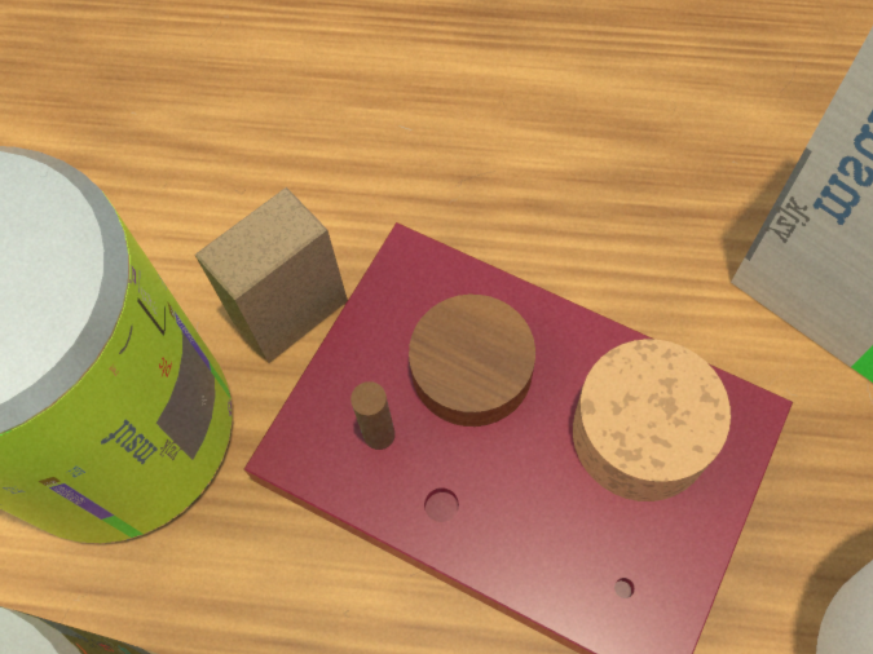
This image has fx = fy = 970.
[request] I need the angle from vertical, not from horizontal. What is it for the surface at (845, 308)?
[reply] Approximately 0°.
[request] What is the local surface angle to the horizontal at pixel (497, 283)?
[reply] Approximately 0°.
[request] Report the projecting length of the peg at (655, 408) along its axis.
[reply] Approximately 2.4 centimeters.
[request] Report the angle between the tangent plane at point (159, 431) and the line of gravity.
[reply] Approximately 0°.
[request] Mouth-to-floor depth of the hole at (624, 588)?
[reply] Approximately 0.6 centimeters.
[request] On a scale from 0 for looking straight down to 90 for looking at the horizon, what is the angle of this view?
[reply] Approximately 23°.
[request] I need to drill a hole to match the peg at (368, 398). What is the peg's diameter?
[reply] Approximately 1.0 centimeters.
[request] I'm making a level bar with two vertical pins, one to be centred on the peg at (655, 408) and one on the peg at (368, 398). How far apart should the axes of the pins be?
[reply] Approximately 7.9 centimeters.
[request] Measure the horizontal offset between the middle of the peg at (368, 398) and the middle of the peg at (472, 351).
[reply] Approximately 3.5 centimeters.
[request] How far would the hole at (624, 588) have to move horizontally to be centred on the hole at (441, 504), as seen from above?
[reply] Approximately 5.7 centimeters.
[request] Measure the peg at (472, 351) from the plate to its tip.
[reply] Approximately 1.4 centimeters.
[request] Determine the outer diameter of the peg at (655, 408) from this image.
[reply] Approximately 4.2 centimeters.
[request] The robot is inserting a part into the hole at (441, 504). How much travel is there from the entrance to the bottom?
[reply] Approximately 0.6 centimeters.
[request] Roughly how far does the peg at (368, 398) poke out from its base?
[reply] Approximately 3.4 centimeters.
